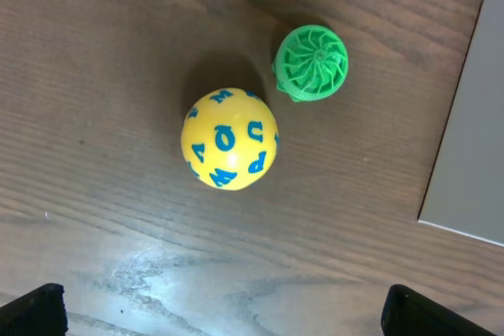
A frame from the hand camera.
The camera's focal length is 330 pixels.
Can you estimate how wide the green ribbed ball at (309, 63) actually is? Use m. 0.052 m.
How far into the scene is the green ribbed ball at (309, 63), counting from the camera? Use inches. 9.0 in.
